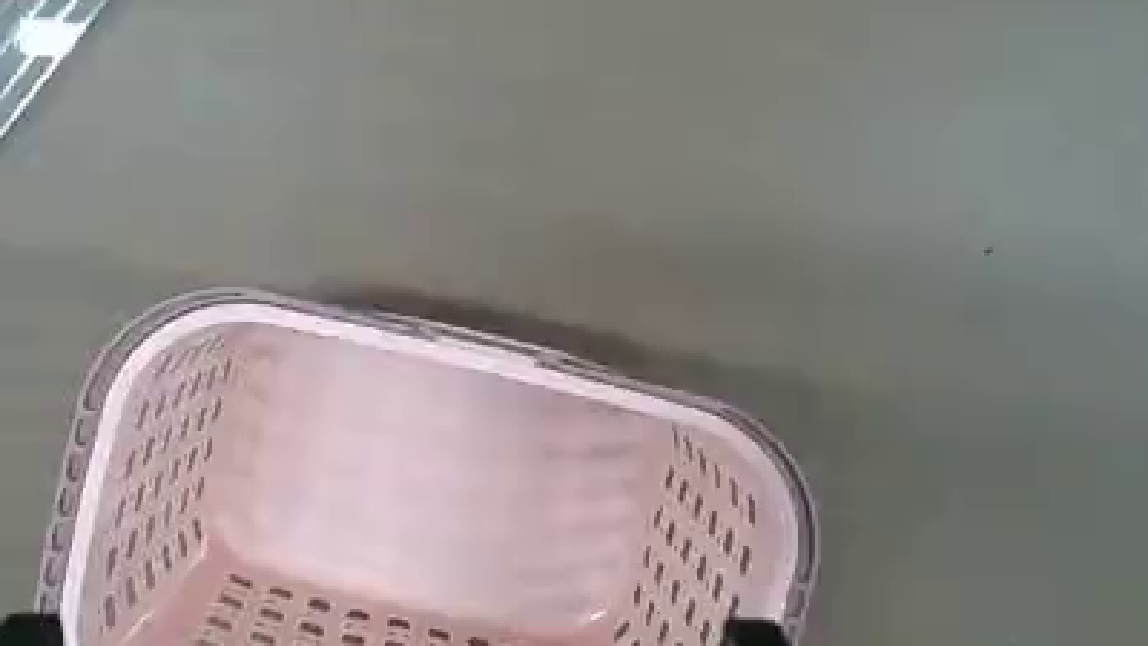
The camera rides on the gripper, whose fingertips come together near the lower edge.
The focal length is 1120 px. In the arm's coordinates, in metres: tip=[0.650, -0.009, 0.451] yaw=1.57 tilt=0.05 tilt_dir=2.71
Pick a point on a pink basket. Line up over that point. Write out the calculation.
Pink basket: at (429, 345)
Going straight down, the gripper lands at: (433, 346)
Gap right in the image ≈ -0.002 m
Gap up in the image ≈ 0.000 m
Image right, in the arm's axes = (cos(yaw), sin(yaw)) = (cos(1.57), sin(1.57)) = (0.001, 1.000)
Image up, in the arm's axes = (-sin(yaw), cos(yaw)) = (-1.000, 0.001)
Move = gap right × image right + gap up × image up = -0.002 × (0.001, 1.000) + 0.000 × (-1.000, 0.001) = (0.000, -0.002) m
Goal = tip + move = (0.650, -0.009) + (0.000, -0.002) = (0.650, -0.011) m
Length of the move = √(0.000² + (-0.002)²) = 0.002 m
Lined up to begin with (within 0.02 m)? 0.002 < 0.02, so yes
